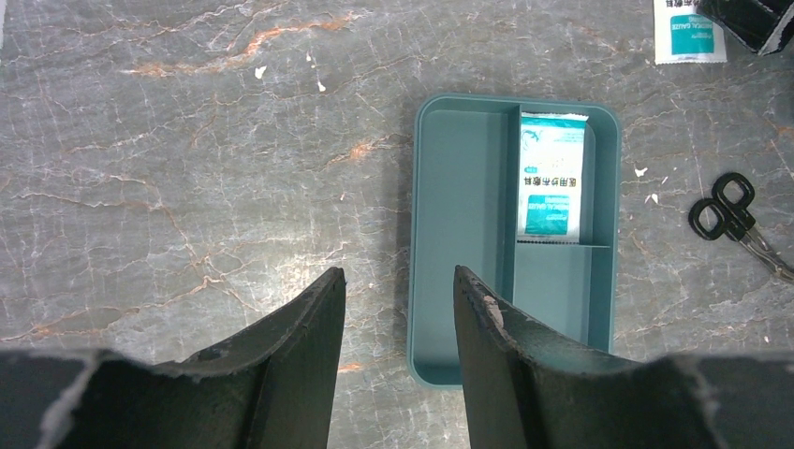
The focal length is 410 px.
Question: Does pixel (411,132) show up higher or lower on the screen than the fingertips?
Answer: higher

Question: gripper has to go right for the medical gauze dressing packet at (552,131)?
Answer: yes

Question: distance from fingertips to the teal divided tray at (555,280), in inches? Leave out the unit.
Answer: 8.7

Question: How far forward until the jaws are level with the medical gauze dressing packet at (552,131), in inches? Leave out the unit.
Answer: 6.9

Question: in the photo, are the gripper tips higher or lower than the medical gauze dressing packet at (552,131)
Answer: lower

